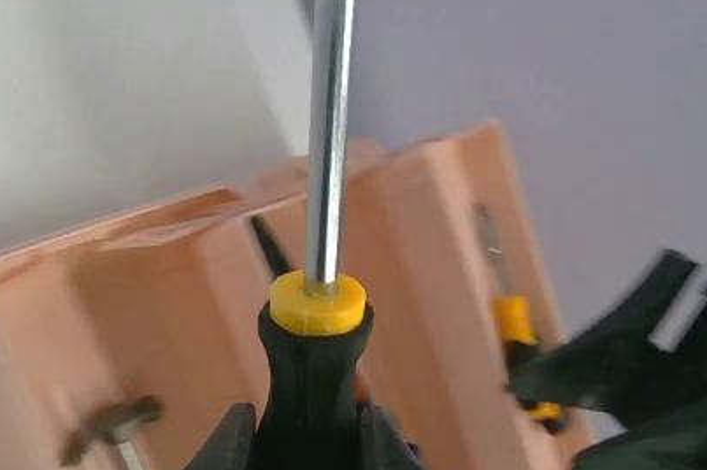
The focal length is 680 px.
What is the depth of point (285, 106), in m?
0.73
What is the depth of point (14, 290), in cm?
44.1
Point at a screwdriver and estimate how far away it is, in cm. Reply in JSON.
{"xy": [316, 316], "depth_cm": 11.5}
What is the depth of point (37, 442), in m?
0.33
